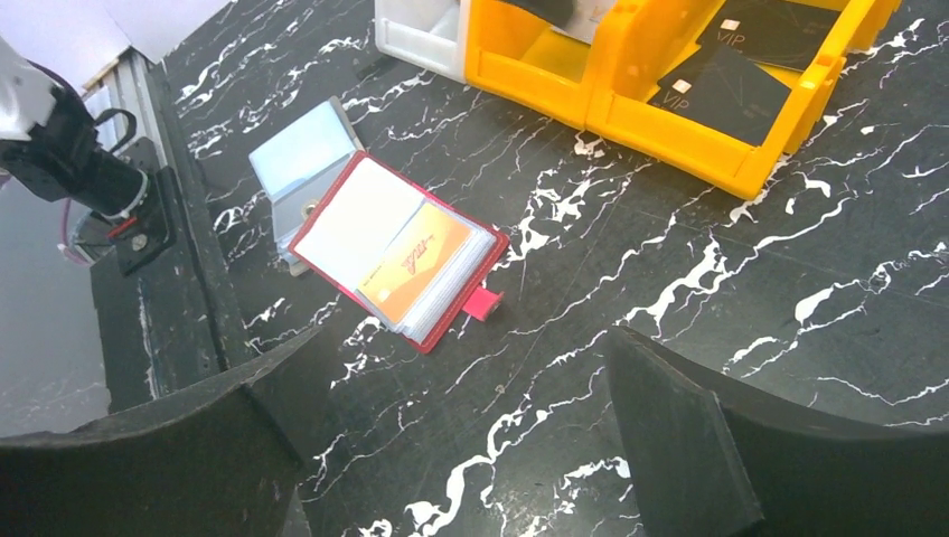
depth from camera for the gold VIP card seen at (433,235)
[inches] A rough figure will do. 14in
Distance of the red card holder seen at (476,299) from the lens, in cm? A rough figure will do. 35cm
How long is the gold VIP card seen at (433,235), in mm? 86mm
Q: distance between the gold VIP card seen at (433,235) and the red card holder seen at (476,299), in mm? 58mm
